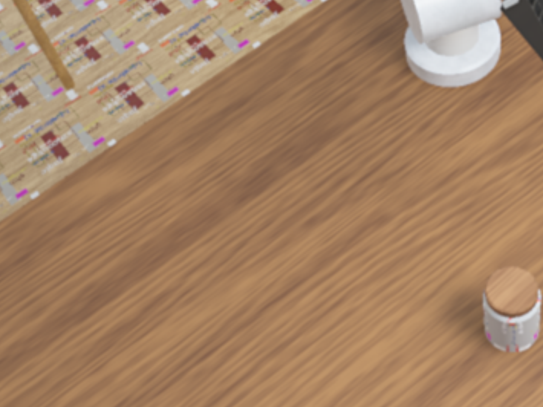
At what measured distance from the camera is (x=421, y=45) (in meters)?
1.346

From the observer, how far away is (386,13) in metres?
1.440

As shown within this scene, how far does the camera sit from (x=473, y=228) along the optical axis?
1.213 m

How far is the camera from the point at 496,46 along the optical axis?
1.321 m

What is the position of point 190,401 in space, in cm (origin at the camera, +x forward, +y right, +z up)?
(116.7, -9.6, -23.5)

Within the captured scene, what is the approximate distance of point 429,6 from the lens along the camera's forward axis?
1.233m

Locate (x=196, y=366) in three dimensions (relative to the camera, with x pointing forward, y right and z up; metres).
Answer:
(1.191, -0.090, -0.197)

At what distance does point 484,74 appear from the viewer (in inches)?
52.36

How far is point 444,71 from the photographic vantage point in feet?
4.313

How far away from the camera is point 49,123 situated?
2359mm

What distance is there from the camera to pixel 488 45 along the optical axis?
1322 mm
